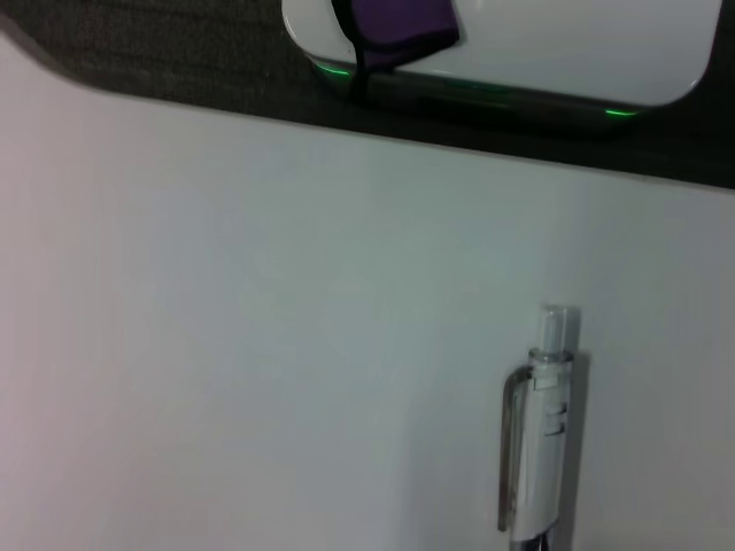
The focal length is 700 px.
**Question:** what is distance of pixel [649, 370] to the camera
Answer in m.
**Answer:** The camera is 0.180 m from pixel [649, 370].

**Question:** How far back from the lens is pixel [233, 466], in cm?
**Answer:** Looks like 19.4 cm.

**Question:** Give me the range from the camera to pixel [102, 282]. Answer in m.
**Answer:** About 0.191 m.

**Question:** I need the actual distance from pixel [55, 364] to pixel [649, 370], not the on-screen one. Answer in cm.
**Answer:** roughly 15.9 cm

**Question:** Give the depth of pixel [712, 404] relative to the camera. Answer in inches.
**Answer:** The camera is 7.1 in from pixel [712, 404].

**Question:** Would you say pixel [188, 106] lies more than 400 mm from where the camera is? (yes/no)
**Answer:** No.

